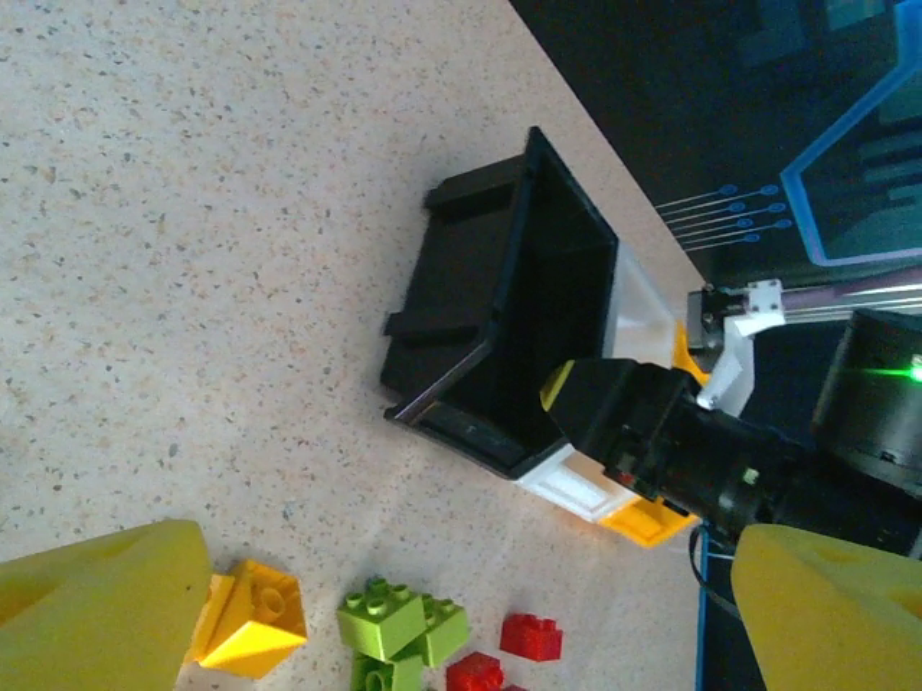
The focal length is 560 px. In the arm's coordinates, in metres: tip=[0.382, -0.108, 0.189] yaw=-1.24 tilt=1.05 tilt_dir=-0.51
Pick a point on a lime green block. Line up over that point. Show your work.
Lime green block: at (382, 618)
Where the gripper would land: (81, 480)
Error right in the image ≈ 0.125 m
Error up in the image ≈ -0.073 m
Image right, in the arm's axes = (cos(yaw), sin(yaw)) = (cos(-1.24), sin(-1.24)) = (0.325, -0.946)
Image up, in the arm's axes = (-sin(yaw), cos(yaw)) = (0.946, 0.325)
Move = error right × image right + error up × image up = 0.125 × (0.325, -0.946) + (-0.073) × (0.946, 0.325) = (-0.028, -0.142) m
Target = tip + move = (0.382, -0.108) + (-0.028, -0.142) = (0.354, -0.250) m
Distance to move = √((-0.028)² + (-0.142)²) = 0.145 m
Lined up before moving (within 0.02 m)? 0.145 ≥ 0.02, so no
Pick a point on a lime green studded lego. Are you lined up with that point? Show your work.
Lime green studded lego: at (408, 662)
Where the gripper would land: (81, 480)
Error right in the image ≈ 0.142 m
Error up in the image ≈ -0.098 m
Image right, in the arm's axes = (cos(yaw), sin(yaw)) = (cos(-1.24), sin(-1.24)) = (0.325, -0.946)
Image up, in the arm's axes = (-sin(yaw), cos(yaw)) = (0.946, 0.325)
Move = error right × image right + error up × image up = 0.142 × (0.325, -0.946) + (-0.098) × (0.946, 0.325) = (-0.047, -0.166) m
Target = tip + move = (0.382, -0.108) + (-0.047, -0.166) = (0.335, -0.274) m
Distance to move = √((-0.047)² + (-0.166)²) = 0.173 m
Lined up (within 0.02 m)? 0.173 ≥ 0.02, so no
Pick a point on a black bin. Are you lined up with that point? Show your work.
Black bin: at (545, 284)
Where the gripper would land: (81, 480)
Error right in the image ≈ 0.265 m
Error up in the image ≈ 0.121 m
Image right, in the arm's axes = (cos(yaw), sin(yaw)) = (cos(-1.24), sin(-1.24)) = (0.325, -0.946)
Image up, in the arm's axes = (-sin(yaw), cos(yaw)) = (0.946, 0.325)
Move = error right × image right + error up × image up = 0.265 × (0.325, -0.946) + 0.121 × (0.946, 0.325) = (0.201, -0.211) m
Target = tip + move = (0.382, -0.108) + (0.201, -0.211) = (0.583, -0.319) m
Distance to move = √(0.201² + (-0.211)²) = 0.291 m
Lined up (within 0.02 m)? 0.291 ≥ 0.02, so no
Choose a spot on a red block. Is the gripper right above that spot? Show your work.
Red block: at (529, 637)
Where the gripper would land: (81, 480)
Error right in the image ≈ 0.272 m
Error up in the image ≈ -0.123 m
Image right, in the arm's axes = (cos(yaw), sin(yaw)) = (cos(-1.24), sin(-1.24)) = (0.325, -0.946)
Image up, in the arm's axes = (-sin(yaw), cos(yaw)) = (0.946, 0.325)
Move = error right × image right + error up × image up = 0.272 × (0.325, -0.946) + (-0.123) × (0.946, 0.325) = (-0.028, -0.297) m
Target = tip + move = (0.382, -0.108) + (-0.028, -0.297) = (0.354, -0.405) m
Distance to move = √((-0.028)² + (-0.297)²) = 0.298 m
Lined up (within 0.02 m)? 0.298 ≥ 0.02, so no
